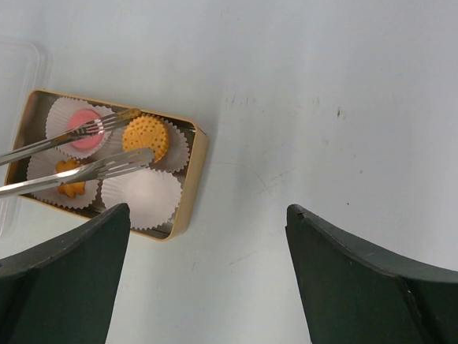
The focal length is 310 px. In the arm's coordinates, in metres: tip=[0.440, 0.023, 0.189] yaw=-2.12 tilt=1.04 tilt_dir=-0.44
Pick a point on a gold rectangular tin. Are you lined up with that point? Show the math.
Gold rectangular tin: at (194, 170)
Where the gripper would land if it went straight down: (241, 214)
Gap right in the picture ≈ -0.042 m
Gap up in the picture ≈ 0.044 m
Picture right, in the arm's axes = (cos(yaw), sin(yaw)) = (cos(-2.12), sin(-2.12)) = (-0.522, -0.853)
Picture up, in the arm's axes = (-sin(yaw), cos(yaw)) = (0.853, -0.522)
Move = gap right · picture right + gap up · picture up = -0.042 · (-0.522, -0.853) + 0.044 · (0.853, -0.522) = (0.059, 0.013) m
Target = tip + move = (0.440, 0.023) + (0.059, 0.013) = (0.499, 0.036) m
Distance to move = √(0.059² + 0.013²) = 0.060 m
Lined up (within 0.02 m)? 0.060 ≥ 0.02, so no
